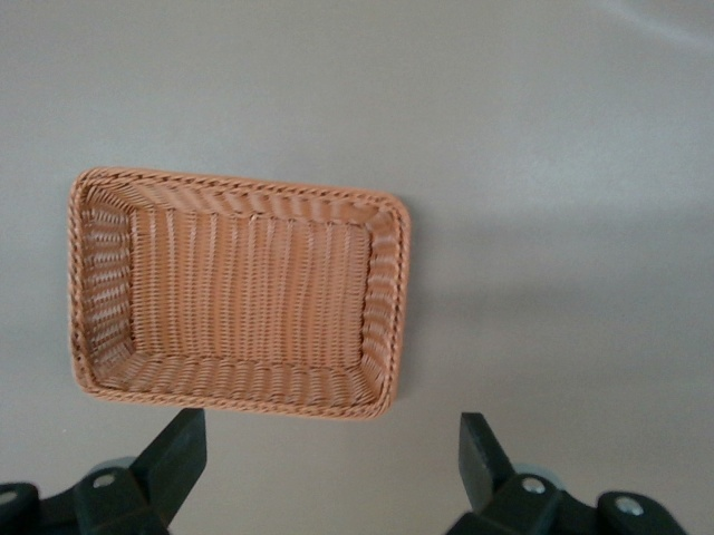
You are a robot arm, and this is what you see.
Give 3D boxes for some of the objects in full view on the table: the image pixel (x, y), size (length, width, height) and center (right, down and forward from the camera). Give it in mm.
1. brown wicker basket: [186, 289], [338, 242, 63], [-123, 29, 477] mm

